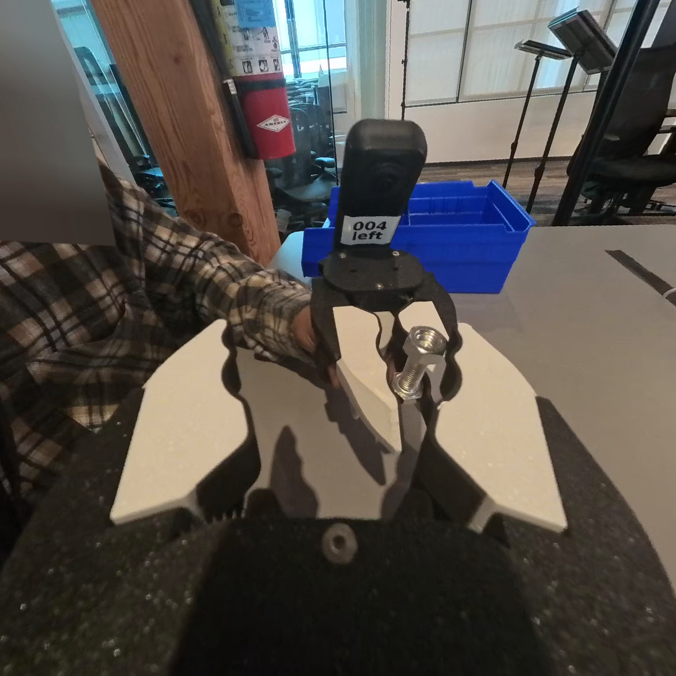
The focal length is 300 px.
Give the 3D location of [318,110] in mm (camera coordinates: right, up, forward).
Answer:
(-192, 2231, 2940)

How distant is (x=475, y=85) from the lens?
3.790 meters

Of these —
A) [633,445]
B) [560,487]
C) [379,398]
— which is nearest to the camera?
[560,487]

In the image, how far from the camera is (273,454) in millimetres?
257

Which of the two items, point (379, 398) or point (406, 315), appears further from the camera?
point (406, 315)

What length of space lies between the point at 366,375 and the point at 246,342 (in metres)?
0.251

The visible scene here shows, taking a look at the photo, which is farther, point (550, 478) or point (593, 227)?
point (593, 227)

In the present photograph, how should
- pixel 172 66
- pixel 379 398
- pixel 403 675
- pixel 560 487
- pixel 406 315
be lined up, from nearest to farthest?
1. pixel 403 675
2. pixel 560 487
3. pixel 379 398
4. pixel 406 315
5. pixel 172 66

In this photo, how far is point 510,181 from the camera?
354.9 centimetres

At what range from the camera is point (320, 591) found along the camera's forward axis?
0.143 ft

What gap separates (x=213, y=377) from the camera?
0.294 ft

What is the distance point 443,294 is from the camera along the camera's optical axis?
199 millimetres

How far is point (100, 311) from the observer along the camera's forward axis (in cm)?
28.0

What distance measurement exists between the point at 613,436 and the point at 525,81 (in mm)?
5191

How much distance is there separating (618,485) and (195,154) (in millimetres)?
806

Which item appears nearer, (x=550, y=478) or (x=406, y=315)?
(x=550, y=478)

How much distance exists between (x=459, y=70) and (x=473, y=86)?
261mm

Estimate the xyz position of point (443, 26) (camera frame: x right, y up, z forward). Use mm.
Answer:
(1239, 3667, 3518)

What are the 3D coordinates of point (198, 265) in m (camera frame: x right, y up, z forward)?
(-0.176, 0.090, 0.375)

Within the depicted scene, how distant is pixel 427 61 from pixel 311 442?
507.6 centimetres

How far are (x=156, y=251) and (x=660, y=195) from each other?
4300 millimetres

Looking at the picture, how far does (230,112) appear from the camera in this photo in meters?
0.594

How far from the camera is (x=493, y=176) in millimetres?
3764
